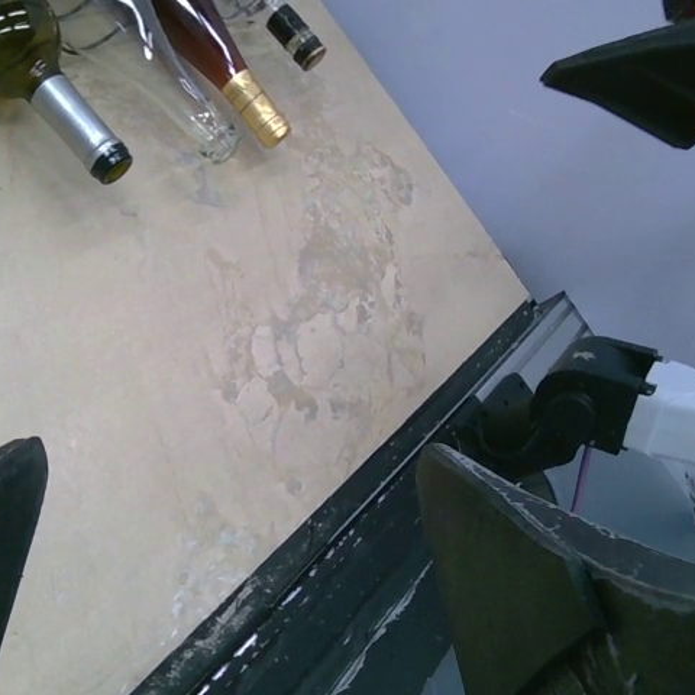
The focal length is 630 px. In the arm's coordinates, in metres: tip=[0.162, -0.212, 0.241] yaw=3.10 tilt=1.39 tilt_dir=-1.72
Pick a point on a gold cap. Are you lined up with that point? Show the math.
Gold cap: pixel (246, 97)
Spot straight below the gripper: (15, 591)
Offset right in the picture ≈ 0.102 m
Offset up in the picture ≈ 0.394 m
Picture right, in the arm's axes = (cos(yaw), sin(yaw)) = (cos(3.10), sin(3.10)) = (-0.999, 0.042)
Picture up, in the arm's axes = (-sin(yaw), cos(yaw)) = (-0.042, -0.999)
Move = offset right × picture right + offset up × picture up = 0.102 × (-0.999, 0.042) + 0.394 × (-0.042, -0.999) = (-0.118, -0.389) m
Goal = tip + move = (0.162, -0.212) + (-0.118, -0.389) = (0.044, -0.601) m
Length of the move = √((-0.118)² + (-0.389)²) = 0.407 m
Lined up (within 0.02 m)? 0.407 ≥ 0.02, so no
